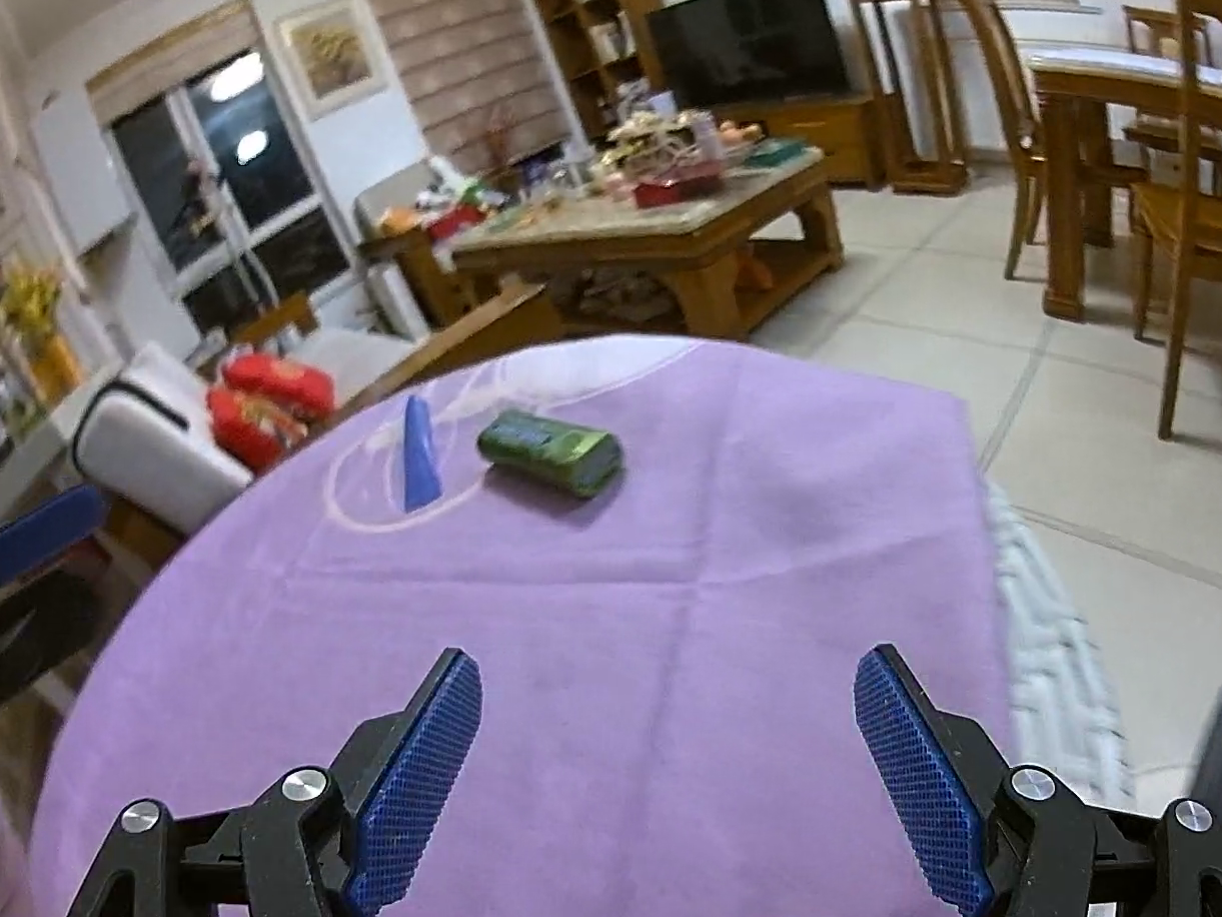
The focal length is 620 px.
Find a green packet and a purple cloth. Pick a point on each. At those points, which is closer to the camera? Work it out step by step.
Green packet: pixel (549, 451), depth ≈ 27.2 cm
Purple cloth: pixel (658, 640), depth ≈ 20.1 cm
Comparison: 20.1 < 27.2
Closer: purple cloth
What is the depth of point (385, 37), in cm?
257.0
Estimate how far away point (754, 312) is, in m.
1.753
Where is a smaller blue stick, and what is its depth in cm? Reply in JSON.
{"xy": [422, 470], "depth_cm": 32.5}
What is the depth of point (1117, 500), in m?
0.991
